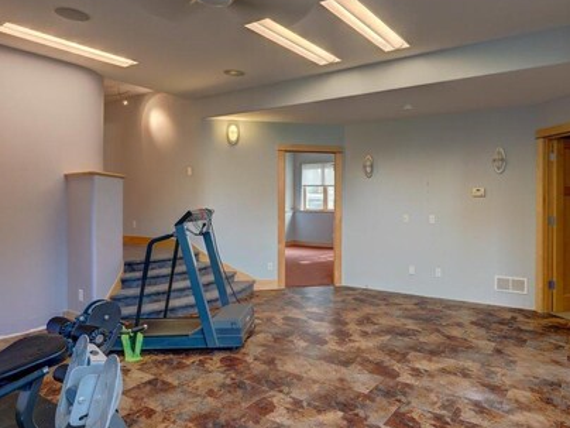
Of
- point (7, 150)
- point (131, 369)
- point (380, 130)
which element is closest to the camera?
point (131, 369)

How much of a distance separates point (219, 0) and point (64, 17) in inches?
70.4

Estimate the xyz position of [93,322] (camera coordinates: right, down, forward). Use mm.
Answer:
(-988, 568, 2449)

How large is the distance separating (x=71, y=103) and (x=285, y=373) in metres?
3.77

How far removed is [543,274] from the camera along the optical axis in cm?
459

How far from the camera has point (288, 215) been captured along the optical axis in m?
11.8

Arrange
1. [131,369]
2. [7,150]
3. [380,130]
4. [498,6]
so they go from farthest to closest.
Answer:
1. [380,130]
2. [7,150]
3. [131,369]
4. [498,6]

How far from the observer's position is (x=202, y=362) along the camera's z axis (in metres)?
3.76

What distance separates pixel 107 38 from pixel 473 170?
14.3 ft

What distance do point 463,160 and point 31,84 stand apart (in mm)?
5018

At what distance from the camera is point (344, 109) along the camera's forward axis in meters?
5.26

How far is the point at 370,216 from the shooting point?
6230 mm

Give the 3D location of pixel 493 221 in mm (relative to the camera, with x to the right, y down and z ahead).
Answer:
(2685, 93, 5037)

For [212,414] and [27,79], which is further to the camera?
[27,79]

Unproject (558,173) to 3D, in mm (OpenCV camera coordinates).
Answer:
(3252, -483, 4511)

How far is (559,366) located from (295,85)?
396cm

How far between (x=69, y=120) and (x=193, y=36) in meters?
2.07

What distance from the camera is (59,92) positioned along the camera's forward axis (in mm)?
4893

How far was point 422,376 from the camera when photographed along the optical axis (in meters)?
3.18

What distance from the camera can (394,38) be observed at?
3.58 metres

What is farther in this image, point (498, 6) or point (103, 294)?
point (103, 294)

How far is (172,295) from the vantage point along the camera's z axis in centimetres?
537

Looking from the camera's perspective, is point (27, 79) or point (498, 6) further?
point (27, 79)
